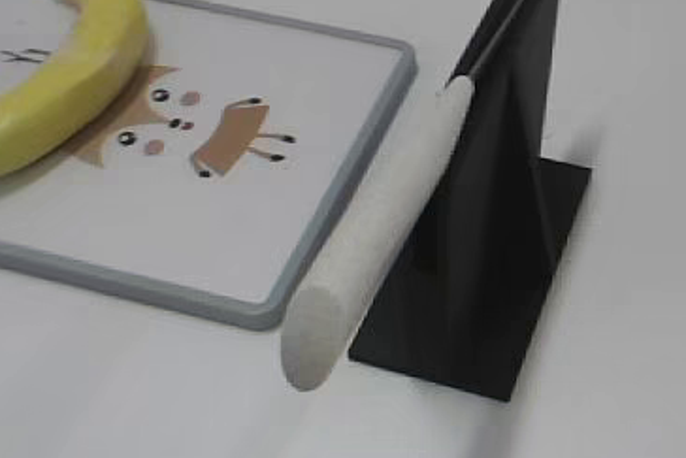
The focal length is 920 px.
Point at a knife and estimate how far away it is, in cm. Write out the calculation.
Pixel: (385, 244)
Edges: (381, 164), (432, 193)
Size in pixels = sqrt((432 - 381)^2 + (193 - 164)^2) = 59 px
Physical size: about 1.9 cm
Distance = focal length * physical size / size in pixels = 920 * 1.9 / 59 = 29.6 cm
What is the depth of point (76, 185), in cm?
48.4
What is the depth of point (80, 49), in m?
0.504
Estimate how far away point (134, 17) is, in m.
0.531
